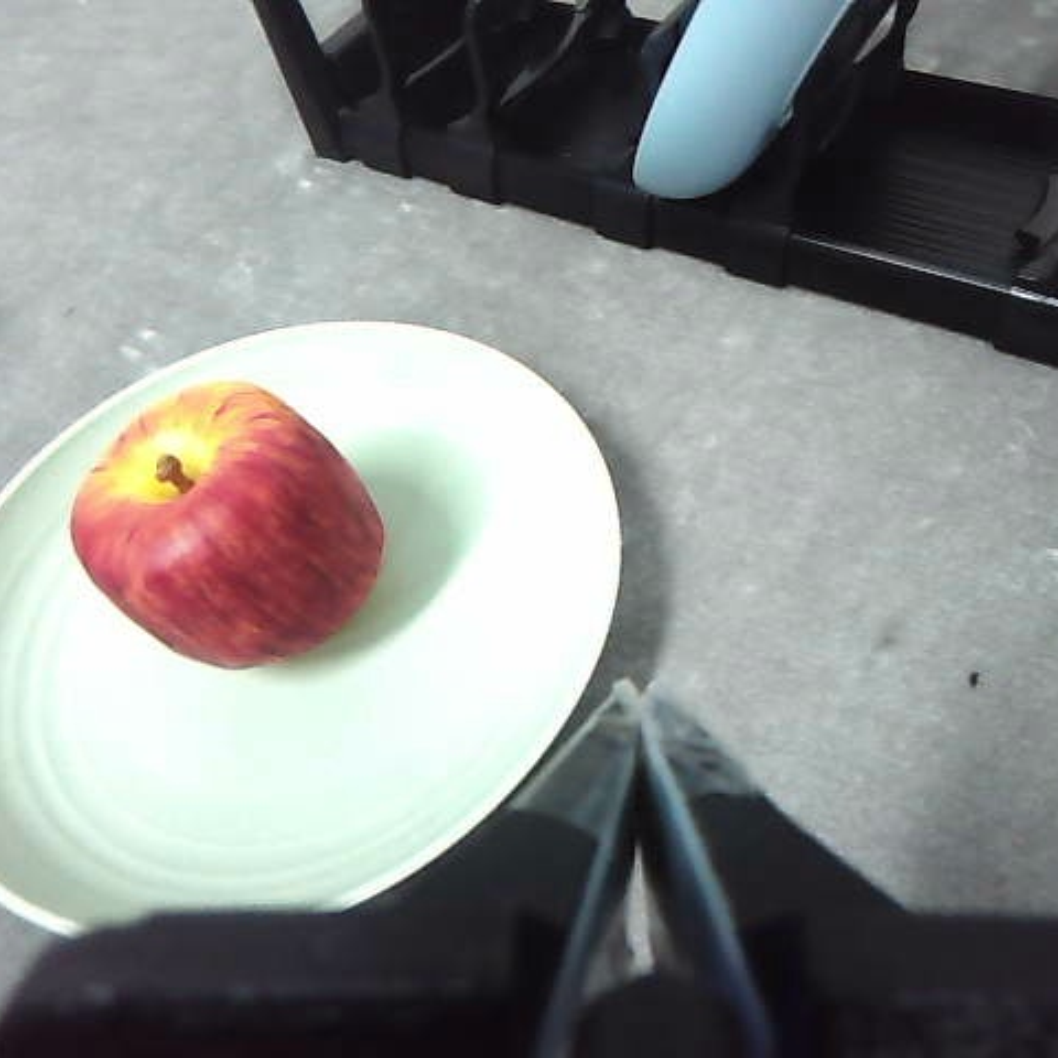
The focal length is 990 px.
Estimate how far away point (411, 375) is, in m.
0.333
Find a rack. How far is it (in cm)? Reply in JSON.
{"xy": [964, 208], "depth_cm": 36.4}
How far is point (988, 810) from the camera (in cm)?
24.6
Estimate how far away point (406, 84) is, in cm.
39.4
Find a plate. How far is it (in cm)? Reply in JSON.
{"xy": [111, 781], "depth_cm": 26.6}
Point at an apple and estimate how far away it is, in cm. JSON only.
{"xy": [223, 523], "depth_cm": 23.3}
